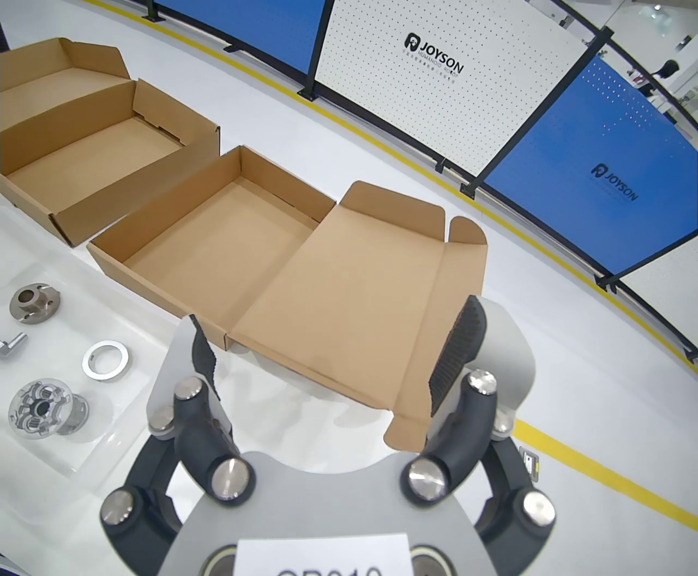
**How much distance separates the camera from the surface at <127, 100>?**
1.6 feet.

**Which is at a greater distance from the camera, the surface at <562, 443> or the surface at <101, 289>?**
The surface at <562, 443>.

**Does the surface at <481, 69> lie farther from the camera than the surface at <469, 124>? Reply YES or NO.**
NO.

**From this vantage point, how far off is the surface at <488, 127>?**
5.1 feet.

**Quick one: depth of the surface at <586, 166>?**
5.0 feet.

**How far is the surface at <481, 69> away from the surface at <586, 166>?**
3.0 feet.

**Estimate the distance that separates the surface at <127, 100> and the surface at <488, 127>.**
6.0 feet.

